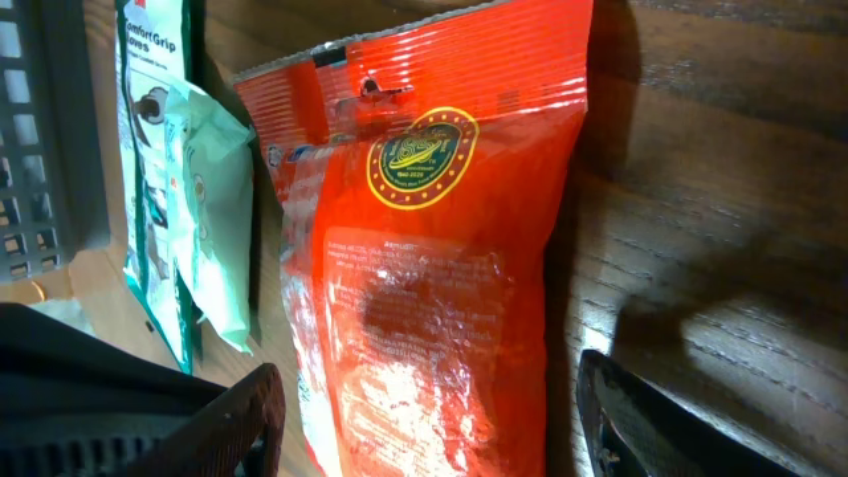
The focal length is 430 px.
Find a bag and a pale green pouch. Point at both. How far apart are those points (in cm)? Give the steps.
Bag: at (419, 118), depth ~ 11.3 cm
Pale green pouch: at (207, 138), depth ~ 18.6 cm
Offset in the image plane ~ 9.3 cm
Depth offset = 18.6 - 11.3 = 7.3 cm
Total distance = sqrt(offset in the image plane**2 + depth offset**2) = sqrt(9.3**2 + 7.3**2) = 11.8 cm
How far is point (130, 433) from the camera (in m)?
0.121
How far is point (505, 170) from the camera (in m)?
0.092
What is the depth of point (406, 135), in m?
0.109
